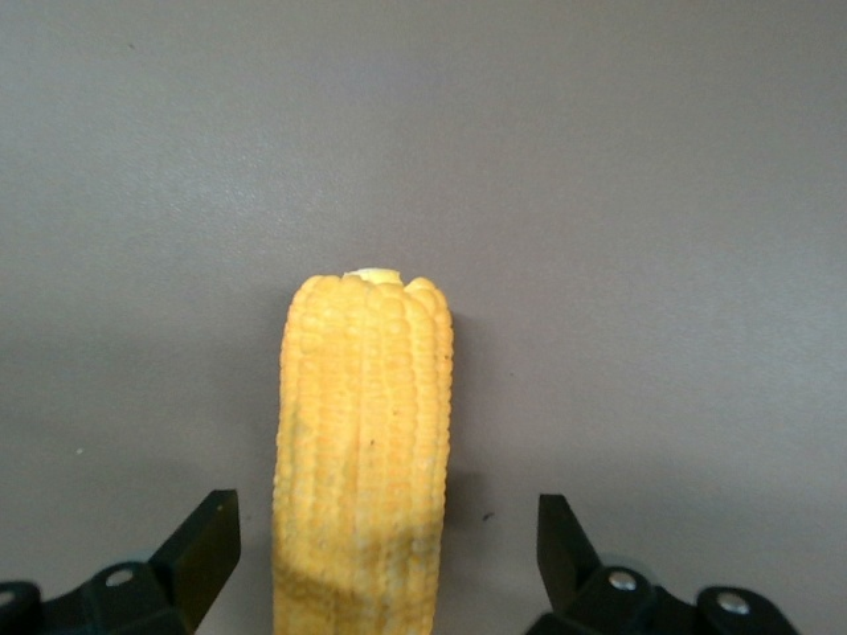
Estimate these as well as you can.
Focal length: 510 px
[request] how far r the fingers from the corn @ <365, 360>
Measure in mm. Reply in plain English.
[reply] Distance from the claw tips to the corn @ <365, 360> is estimated at 57 mm.
